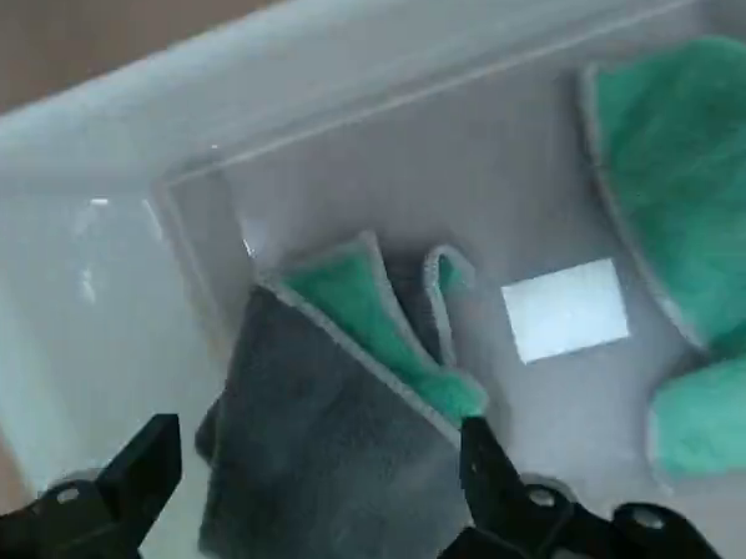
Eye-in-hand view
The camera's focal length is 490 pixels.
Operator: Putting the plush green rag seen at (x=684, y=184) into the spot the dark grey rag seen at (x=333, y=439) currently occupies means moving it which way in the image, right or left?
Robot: Left
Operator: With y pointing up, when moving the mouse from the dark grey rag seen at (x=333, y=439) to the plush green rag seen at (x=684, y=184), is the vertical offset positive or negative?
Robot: Positive
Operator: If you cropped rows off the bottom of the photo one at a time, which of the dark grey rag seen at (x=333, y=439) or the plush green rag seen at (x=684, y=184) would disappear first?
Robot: The dark grey rag
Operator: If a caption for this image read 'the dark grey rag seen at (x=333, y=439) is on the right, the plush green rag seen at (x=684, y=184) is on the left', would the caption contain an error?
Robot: Yes
